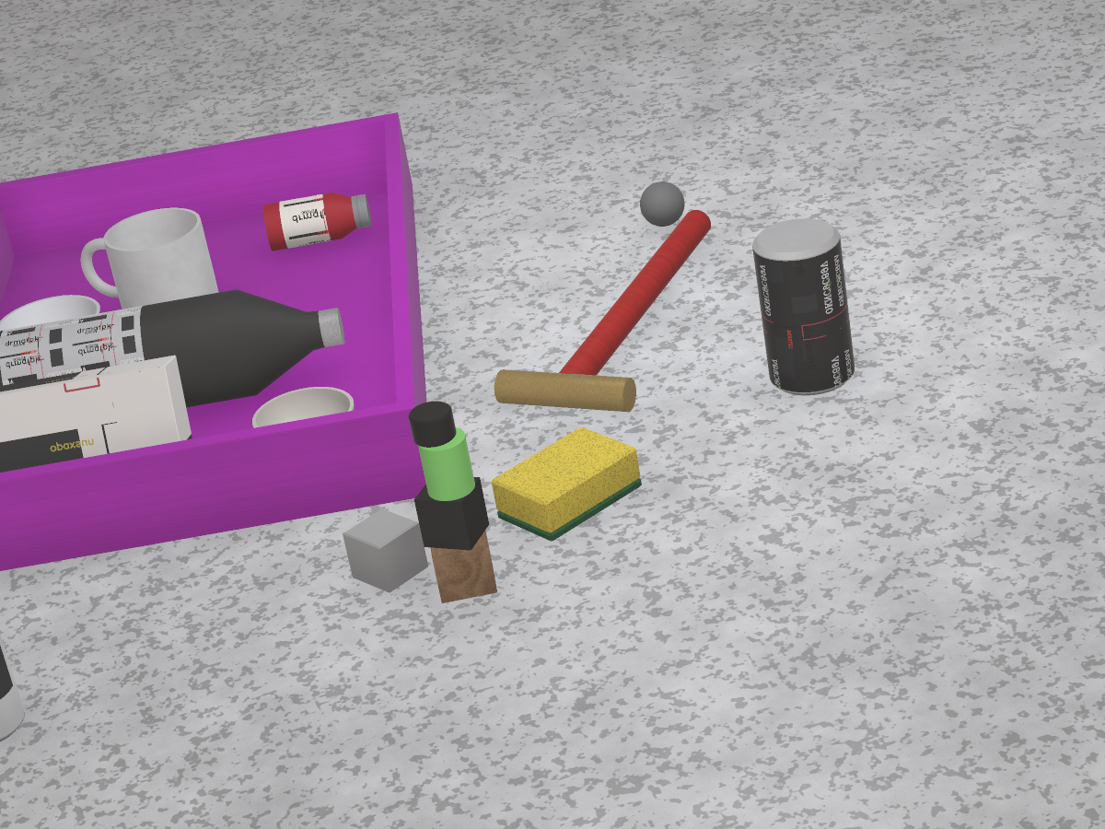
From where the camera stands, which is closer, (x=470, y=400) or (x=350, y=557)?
(x=350, y=557)

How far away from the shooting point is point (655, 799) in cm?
148.7

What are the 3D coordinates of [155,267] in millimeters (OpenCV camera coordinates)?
(-343, -127, 2132)

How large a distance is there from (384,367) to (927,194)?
0.511 m

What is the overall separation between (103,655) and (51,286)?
654 mm

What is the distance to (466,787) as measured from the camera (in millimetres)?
1527

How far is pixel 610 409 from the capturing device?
1911 millimetres

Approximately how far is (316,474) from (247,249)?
1.690 ft

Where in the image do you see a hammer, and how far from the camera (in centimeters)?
(606,337), 197.9 centimeters

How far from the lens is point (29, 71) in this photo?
9.340ft

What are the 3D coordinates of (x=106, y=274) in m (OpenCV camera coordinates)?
(-0.414, -0.130, 2.295)

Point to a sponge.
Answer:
[566, 483]

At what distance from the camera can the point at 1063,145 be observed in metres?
2.219

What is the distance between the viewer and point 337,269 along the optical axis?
222.4 cm

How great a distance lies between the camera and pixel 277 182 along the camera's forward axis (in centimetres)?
235.1

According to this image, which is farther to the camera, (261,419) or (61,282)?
(61,282)

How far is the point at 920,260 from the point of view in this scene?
6.768 ft

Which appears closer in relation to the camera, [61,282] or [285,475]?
[285,475]

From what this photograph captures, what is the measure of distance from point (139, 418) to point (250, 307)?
174 millimetres
